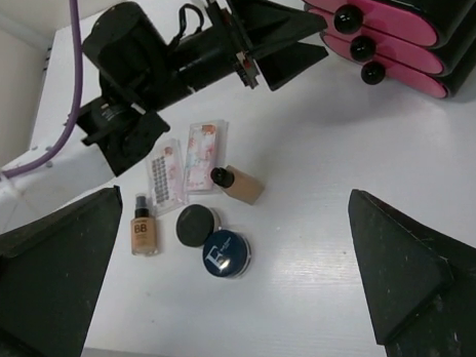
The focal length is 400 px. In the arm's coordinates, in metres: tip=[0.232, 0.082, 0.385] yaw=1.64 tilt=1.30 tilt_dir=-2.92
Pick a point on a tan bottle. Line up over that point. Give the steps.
Tan bottle: pixel (240, 186)
Spot straight below the gripper: (410, 274)
Offset right in the picture ≈ -0.186 m
Offset up in the picture ≈ 0.114 m
Picture right, in the arm's axes = (cos(yaw), sin(yaw)) = (cos(1.64), sin(1.64)) = (-0.069, 0.998)
Picture up, in the arm's axes = (-sin(yaw), cos(yaw)) = (-0.998, -0.069)
Move = offset right * picture right + offset up * picture up = -0.186 * (-0.069, 0.998) + 0.114 * (-0.998, -0.069) = (-0.101, -0.193) m
Target = tip + move = (0.232, 0.082) + (-0.101, -0.193) = (0.131, -0.111) m
Distance to move = sqrt((-0.101)^2 + (-0.193)^2) = 0.218 m
Lined up already (within 0.02 m)? 0.218 >= 0.02, so no
